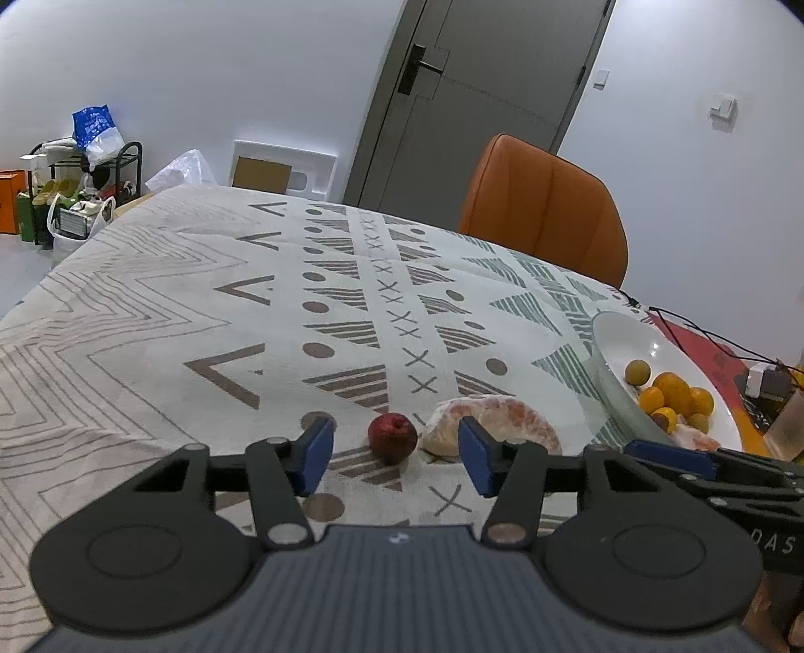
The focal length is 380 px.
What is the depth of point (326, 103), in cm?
131.8
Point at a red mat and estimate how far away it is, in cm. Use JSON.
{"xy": [704, 347], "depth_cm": 54.9}
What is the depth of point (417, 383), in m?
0.22
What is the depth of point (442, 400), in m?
0.22
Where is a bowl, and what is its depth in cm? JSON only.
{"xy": [616, 352], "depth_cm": 32.9}
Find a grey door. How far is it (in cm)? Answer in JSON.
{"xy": [468, 96], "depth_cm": 135.1}
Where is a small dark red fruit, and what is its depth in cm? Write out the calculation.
Position in the image: (392, 436)
Edges: (377, 417), (406, 459)
Size in pixels = sqrt((406 - 377)^2 + (459 - 417)^2) = 51 px
Physical size: about 2.5 cm
Depth = focal length * physical size / size in pixels = 380 * 2.5 / 51 = 18.6 cm
